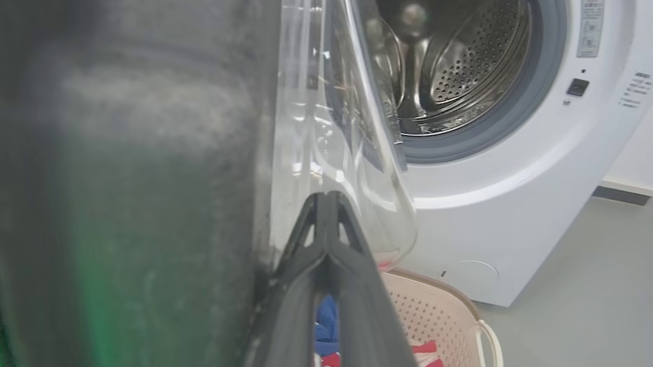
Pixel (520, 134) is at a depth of 51.3 cm.
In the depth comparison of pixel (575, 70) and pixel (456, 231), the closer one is pixel (575, 70).
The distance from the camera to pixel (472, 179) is 56.5 cm.
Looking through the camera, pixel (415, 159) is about 56.5 cm away.
